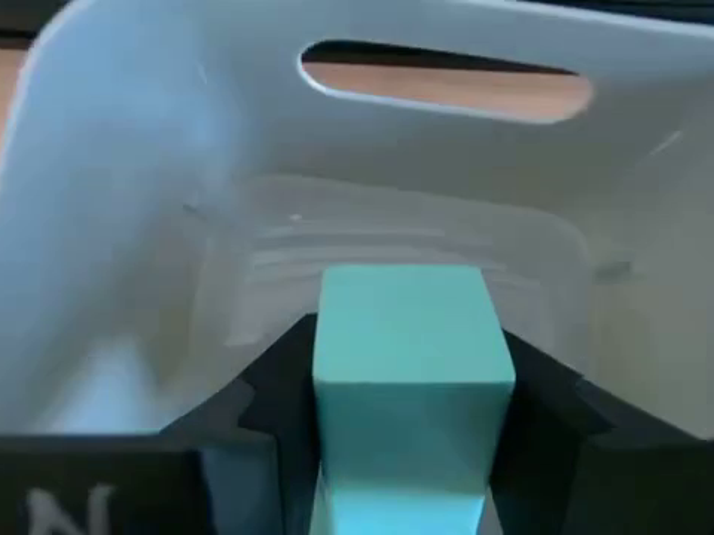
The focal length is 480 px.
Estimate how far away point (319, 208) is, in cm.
15.4
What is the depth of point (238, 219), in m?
0.15
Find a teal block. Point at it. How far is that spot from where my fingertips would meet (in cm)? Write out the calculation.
Where the fingertips would meet: pixel (395, 345), depth ≈ 10.9 cm
Teal block: pixel (405, 357), depth ≈ 7.8 cm
Ahead = object depth − fingertip depth = 7.8 − 10.9 = -3.1 cm
Right of the fingertips ≈ -0.1 cm
Down from the fingertips ≈ -0.3 cm
Total distance = √(ahead² + right² + down²) = √((-3.1)² + (-0.1)² + (-0.3)²) = 3.1 cm
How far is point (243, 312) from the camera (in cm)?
15.0
